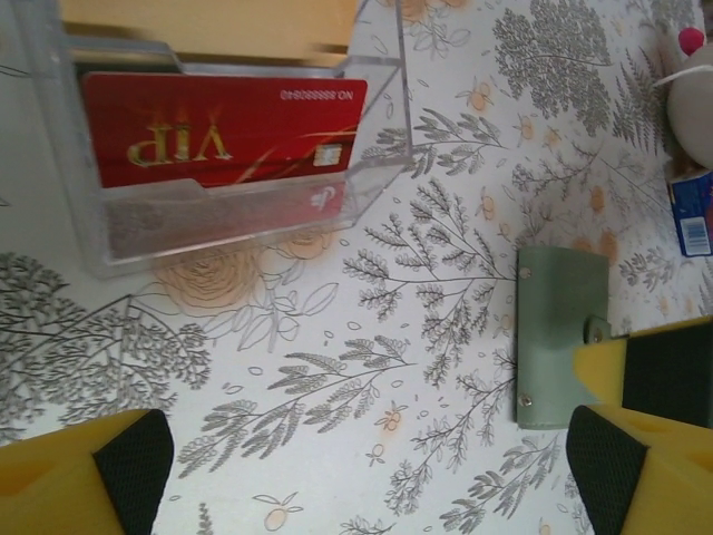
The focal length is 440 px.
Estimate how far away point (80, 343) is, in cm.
13.4
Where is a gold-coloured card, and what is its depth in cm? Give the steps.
Pixel: (212, 22)
Endpoints: (72, 33), (351, 33)
Span in pixels = 351 - 72 = 279 px
True span: about 8.3 cm
Depth = focal length * true span / span in pixels = 440 * 8.3 / 279 = 13.1 cm
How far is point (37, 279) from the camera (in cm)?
12.8
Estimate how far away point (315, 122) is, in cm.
14.5
